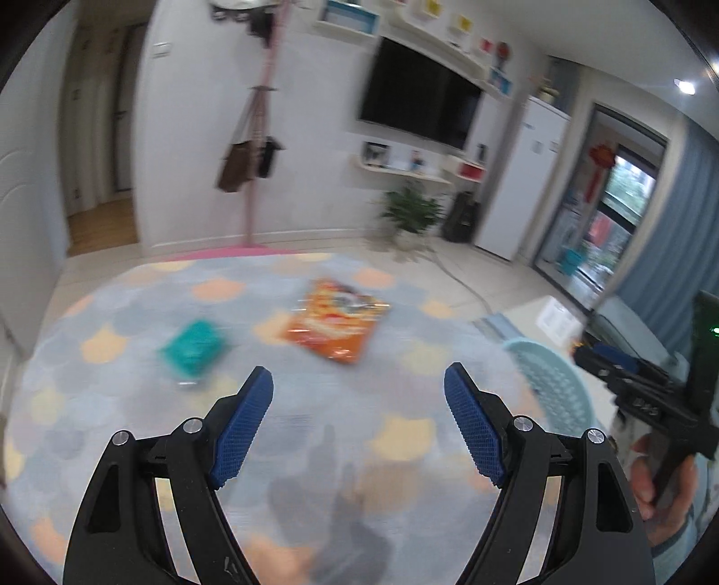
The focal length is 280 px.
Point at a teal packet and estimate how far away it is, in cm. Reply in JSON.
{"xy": [193, 348], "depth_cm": 18.6}
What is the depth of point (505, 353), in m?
0.296
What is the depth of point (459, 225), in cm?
244.3
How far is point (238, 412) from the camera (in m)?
0.076
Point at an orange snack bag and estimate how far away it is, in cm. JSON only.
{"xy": [335, 322], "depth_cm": 26.3}
